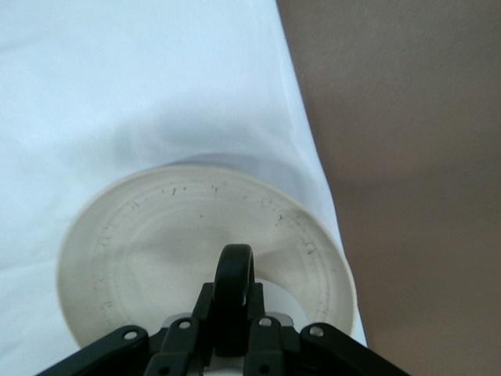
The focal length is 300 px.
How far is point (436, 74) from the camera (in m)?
0.196
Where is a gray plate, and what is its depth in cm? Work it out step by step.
Position in the image: (156, 235)
Endpoints: (59, 259), (334, 246)
Size in pixels = √((334 - 59)² + (259 - 246)²) = 275 px
True size ≈ 21.3 cm
Distance = focal length × true size / size in pixels = 300 × 21.3 / 275 = 23.2 cm
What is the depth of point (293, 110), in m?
0.203
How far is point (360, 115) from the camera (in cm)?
20.8
